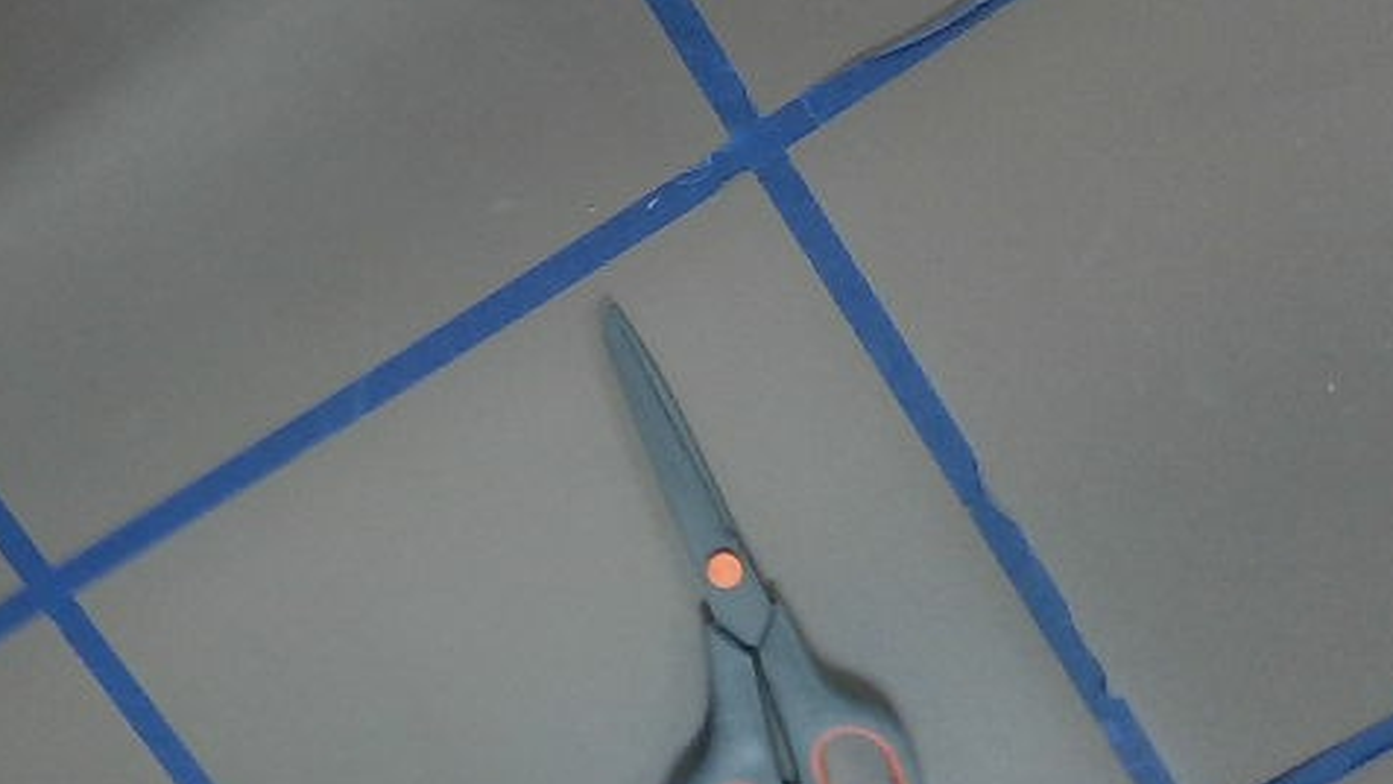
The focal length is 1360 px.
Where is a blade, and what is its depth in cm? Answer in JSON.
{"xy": [692, 492], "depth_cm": 37.4}
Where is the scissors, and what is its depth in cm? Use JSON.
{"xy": [797, 770], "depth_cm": 38.1}
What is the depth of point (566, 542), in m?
0.382
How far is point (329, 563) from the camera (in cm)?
38.8
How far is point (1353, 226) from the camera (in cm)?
34.9
